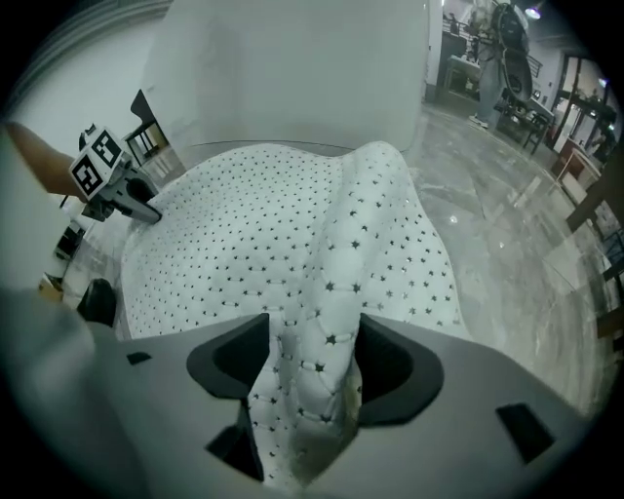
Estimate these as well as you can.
So which is further, the surface at (x=205, y=154) or the surface at (x=318, y=135)?
I'd go with the surface at (x=205, y=154).
quick q: the surface at (x=214, y=142) under 1 m from the cam? Answer yes or no.
yes
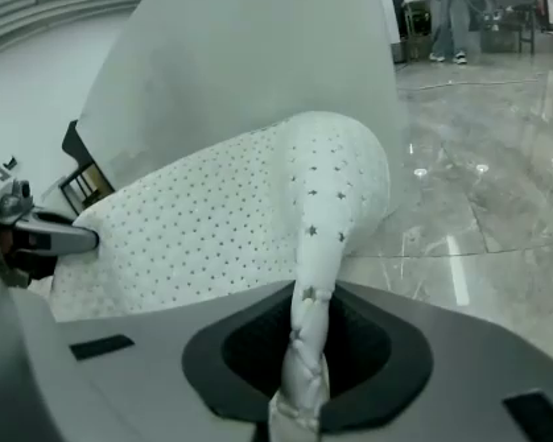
So which is further, the surface at (x=430, y=251) or the surface at (x=400, y=197)?
I'd go with the surface at (x=400, y=197).
quick q: the surface at (x=448, y=206) under 0.2 m from the cam? Answer yes or no.
no
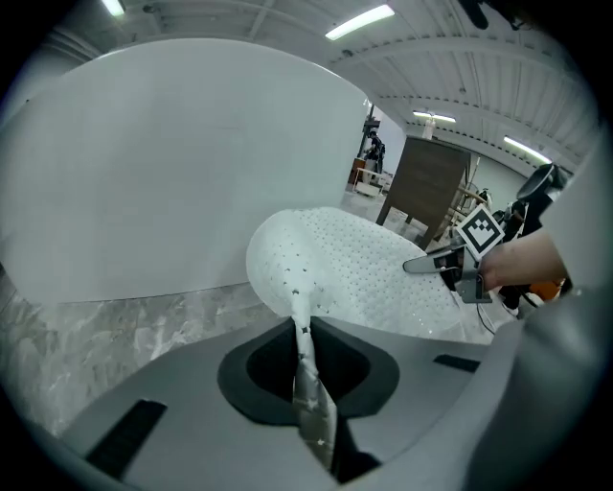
So which is further, the surface at (x=250, y=166) or the surface at (x=215, y=154)?
I'd go with the surface at (x=250, y=166).
quick q: the surface at (x=308, y=123) under 0.4 m from the cam? Answer yes or no.
yes
